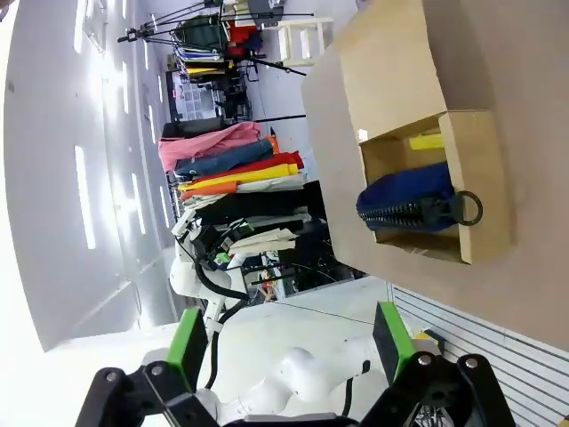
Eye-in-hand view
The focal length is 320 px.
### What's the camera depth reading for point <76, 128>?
2.866m.

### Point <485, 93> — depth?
0.335m.

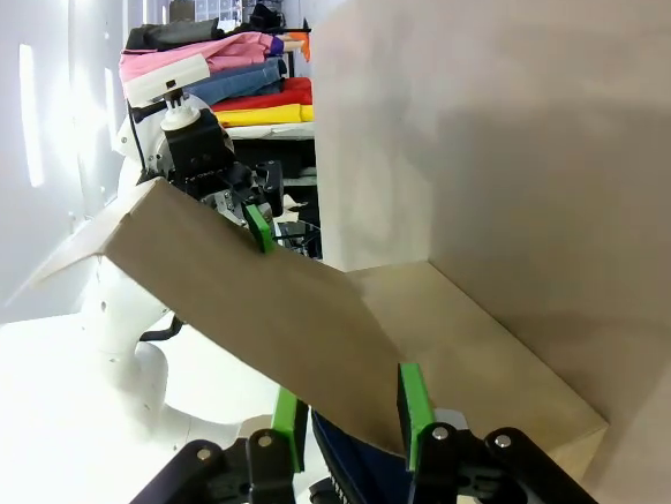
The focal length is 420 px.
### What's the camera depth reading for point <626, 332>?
0.169m.

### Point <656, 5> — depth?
0.116m.

